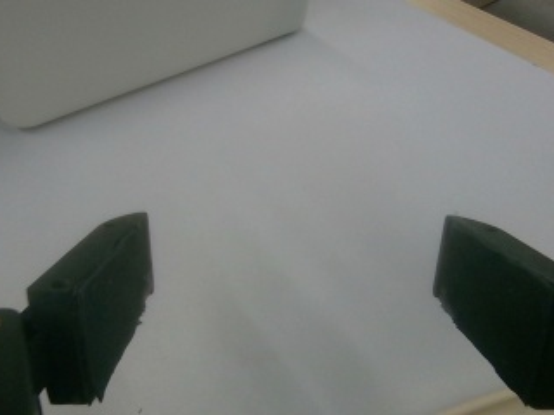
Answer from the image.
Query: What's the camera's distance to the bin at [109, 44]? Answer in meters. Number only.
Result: 0.243
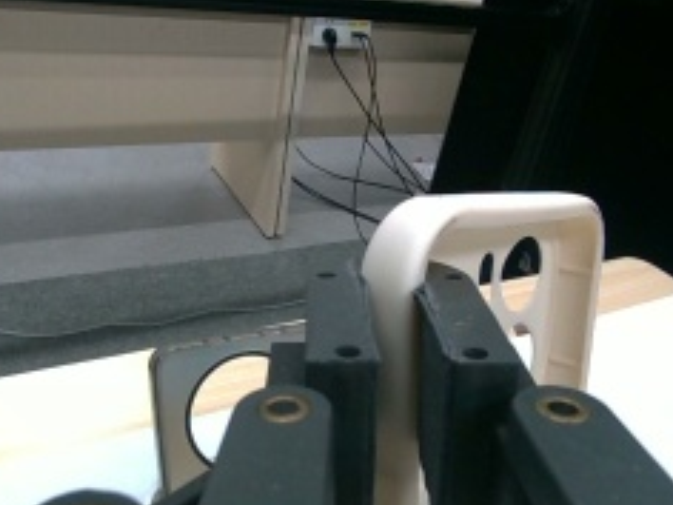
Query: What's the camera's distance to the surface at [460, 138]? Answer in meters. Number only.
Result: 1.595
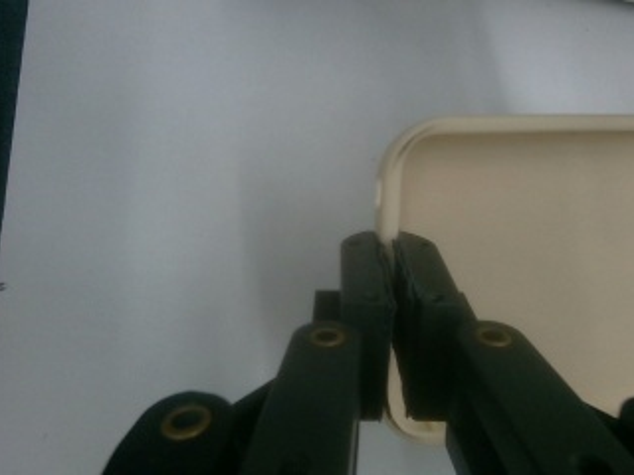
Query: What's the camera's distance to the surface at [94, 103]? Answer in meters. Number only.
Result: 0.178
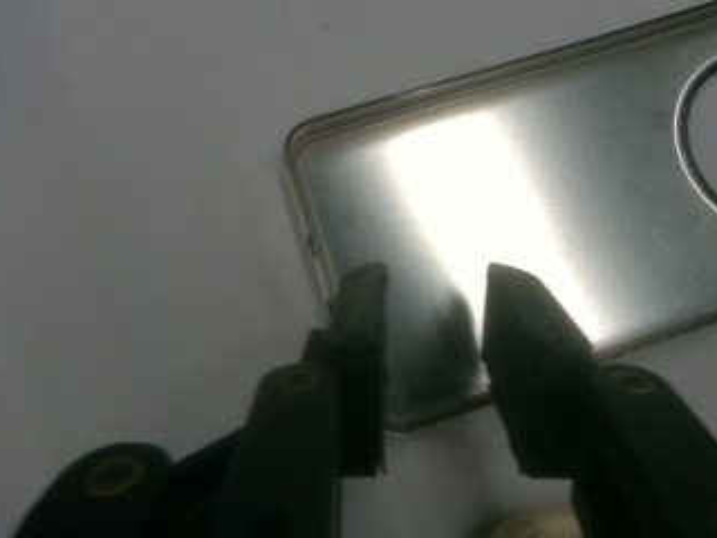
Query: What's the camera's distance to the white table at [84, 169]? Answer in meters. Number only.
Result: 0.131
